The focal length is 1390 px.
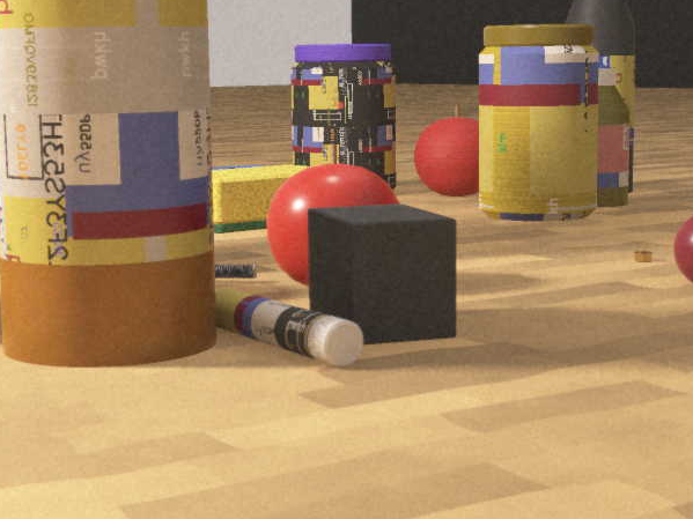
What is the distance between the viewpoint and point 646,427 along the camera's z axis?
1.447ft

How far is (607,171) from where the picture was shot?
106.8 cm

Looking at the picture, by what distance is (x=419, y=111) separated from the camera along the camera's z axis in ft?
9.685

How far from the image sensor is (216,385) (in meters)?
0.505

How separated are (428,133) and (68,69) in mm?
651

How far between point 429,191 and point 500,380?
71.8cm

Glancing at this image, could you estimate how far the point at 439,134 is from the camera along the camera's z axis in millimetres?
1139

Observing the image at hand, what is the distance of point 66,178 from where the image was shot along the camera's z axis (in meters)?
0.527

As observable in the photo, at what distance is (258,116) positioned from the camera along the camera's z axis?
283.3 centimetres

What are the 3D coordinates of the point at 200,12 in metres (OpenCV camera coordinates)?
(-0.058, -0.098, 0.550)

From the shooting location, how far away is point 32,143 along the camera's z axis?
1.738 feet

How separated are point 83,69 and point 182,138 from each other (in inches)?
1.84

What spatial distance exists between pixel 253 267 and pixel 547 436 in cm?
32.1

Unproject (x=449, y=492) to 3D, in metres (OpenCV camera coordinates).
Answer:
(0.028, 0.063, 0.377)

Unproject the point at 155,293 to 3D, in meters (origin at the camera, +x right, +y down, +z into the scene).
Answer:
(-0.074, 0.013, 0.541)

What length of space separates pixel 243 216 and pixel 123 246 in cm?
42.1

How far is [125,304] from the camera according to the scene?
0.536 m
